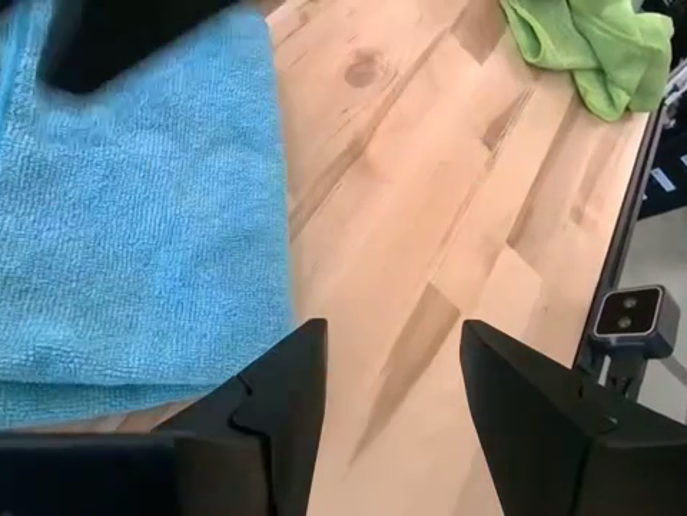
Input: Find the depth of the point at (252, 141). Round it.
Output: 10 in
Input: Find the depth of the point at (646, 268). Round it.
Output: 73 in
Input: Find the depth of the blue towel at (99, 215). Round it.
Output: 8 in
Input: Find the depth of the point at (262, 397). Round it.
Output: 3 in
Input: Find the depth of the point at (125, 280). Round it.
Output: 8 in
Input: Find the depth of the point at (173, 96). Round it.
Output: 9 in
Input: What's the distance to the point at (85, 156) from the camera position? Round it.
Output: 8 in
Input: What's the spatial distance between the point at (125, 280) and the point at (173, 96)? Round it.
Output: 4 in
